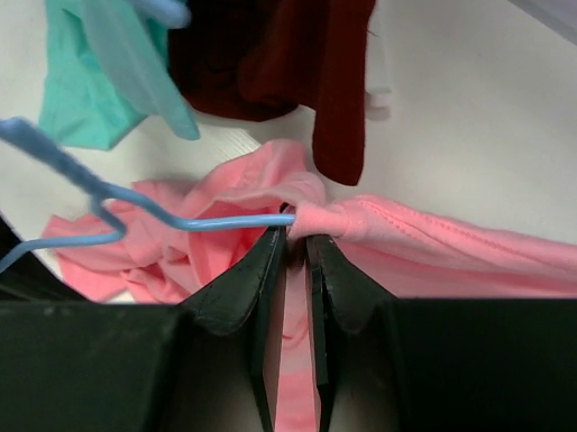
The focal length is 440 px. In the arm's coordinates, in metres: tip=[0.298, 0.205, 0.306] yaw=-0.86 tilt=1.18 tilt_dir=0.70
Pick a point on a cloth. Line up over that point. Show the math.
Cloth: pixel (272, 43)
Spot straight below the gripper: (294, 232)
Gap right in the image ≈ -0.015 m
Gap up in the image ≈ 0.187 m
Image right, in the arm's axes = (cos(yaw), sin(yaw)) = (cos(-0.86), sin(-0.86)) = (0.652, -0.758)
Image up, in the arm's axes = (-sin(yaw), cos(yaw)) = (0.758, 0.652)
Move = gap right × image right + gap up × image up = -0.015 × (0.652, -0.758) + 0.187 × (0.758, 0.652) = (0.132, 0.133) m
Goal = tip + move = (0.298, 0.205) + (0.132, 0.133) = (0.430, 0.338) m
Distance to move = √(0.132² + 0.133²) = 0.187 m
Lined up before the move (within 0.02 m)? 0.187 ≥ 0.02, so no
